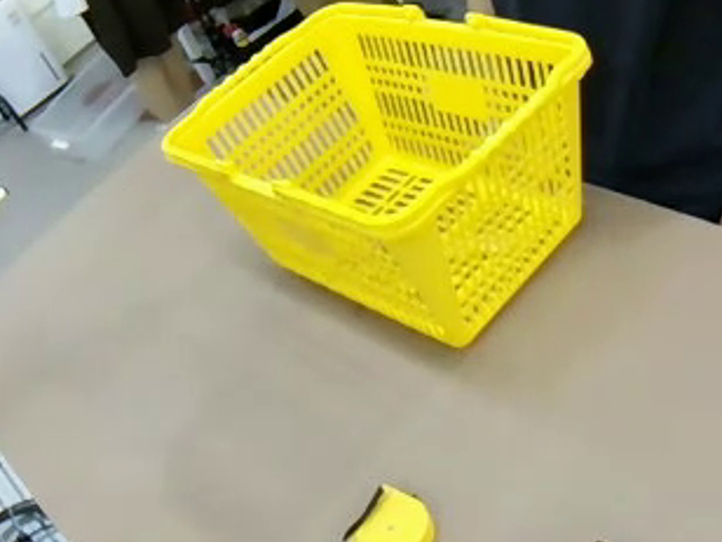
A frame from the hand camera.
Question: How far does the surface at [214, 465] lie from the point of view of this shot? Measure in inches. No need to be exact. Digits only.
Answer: 30

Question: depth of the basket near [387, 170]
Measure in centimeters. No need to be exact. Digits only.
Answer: 96

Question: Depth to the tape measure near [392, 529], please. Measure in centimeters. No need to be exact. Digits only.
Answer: 60

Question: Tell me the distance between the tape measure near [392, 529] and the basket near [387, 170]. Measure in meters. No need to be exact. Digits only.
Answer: 0.47

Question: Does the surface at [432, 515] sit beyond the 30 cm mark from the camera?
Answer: yes

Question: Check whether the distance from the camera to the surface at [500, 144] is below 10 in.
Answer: no

